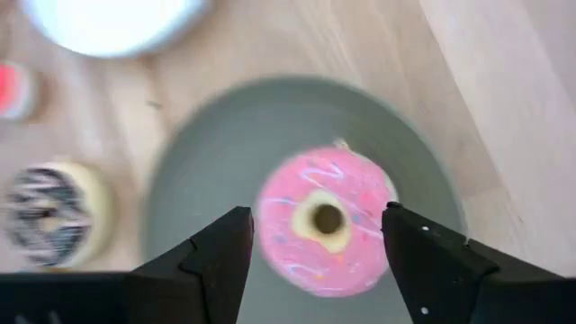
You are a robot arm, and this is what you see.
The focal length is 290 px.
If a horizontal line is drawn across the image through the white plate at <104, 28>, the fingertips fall below it.
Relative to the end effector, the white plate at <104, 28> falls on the left.
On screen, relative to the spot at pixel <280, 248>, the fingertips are higher.
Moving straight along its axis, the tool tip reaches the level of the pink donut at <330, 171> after 4.6 cm.
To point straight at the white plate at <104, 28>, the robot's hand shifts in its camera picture up.
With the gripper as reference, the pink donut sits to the right.
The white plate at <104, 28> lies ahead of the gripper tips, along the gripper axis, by 14.6 cm.
